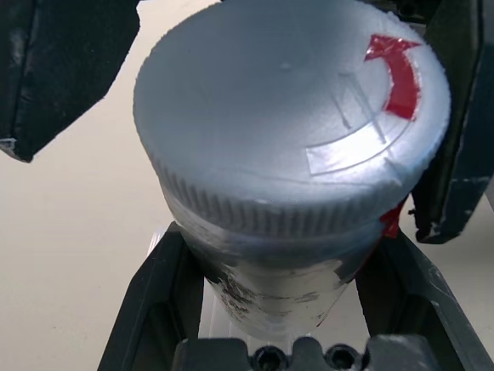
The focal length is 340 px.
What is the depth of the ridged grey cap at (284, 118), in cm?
6.2
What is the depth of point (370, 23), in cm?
6.6
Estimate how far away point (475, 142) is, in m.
0.07
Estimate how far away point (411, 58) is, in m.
0.06
